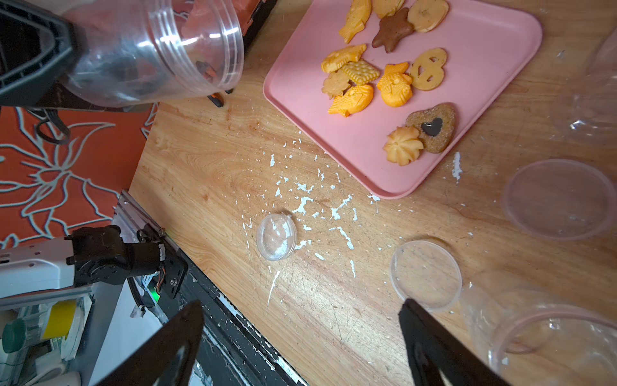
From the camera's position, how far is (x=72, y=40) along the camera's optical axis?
13.5 cm

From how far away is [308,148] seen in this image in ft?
1.092

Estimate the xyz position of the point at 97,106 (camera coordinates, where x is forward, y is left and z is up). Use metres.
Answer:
(0.165, 0.157, 0.058)

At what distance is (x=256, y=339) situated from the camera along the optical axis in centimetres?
32.4

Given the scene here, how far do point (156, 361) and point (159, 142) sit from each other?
0.640 metres

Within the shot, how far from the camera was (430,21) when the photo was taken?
0.256m

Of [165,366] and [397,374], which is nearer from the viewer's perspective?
[165,366]

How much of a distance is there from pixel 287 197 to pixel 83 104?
237 mm

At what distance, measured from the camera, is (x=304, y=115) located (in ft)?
1.133

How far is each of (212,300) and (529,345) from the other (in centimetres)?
41.0

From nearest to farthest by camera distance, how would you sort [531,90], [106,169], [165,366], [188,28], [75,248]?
[165,366] → [188,28] → [531,90] → [75,248] → [106,169]

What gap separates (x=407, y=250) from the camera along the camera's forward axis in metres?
0.241

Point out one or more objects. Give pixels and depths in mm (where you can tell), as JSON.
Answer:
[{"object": "pink tray", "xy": [333, 140], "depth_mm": 311}, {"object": "small clear dome", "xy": [277, 237]}, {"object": "clear jar", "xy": [156, 50]}, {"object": "cookies", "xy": [384, 77], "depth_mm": 277}]

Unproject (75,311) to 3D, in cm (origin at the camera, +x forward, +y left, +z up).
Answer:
(62.7, 65.7, -33.5)

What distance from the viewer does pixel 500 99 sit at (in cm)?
22.2

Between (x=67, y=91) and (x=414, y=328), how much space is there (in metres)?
0.260

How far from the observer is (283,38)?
15.89 inches
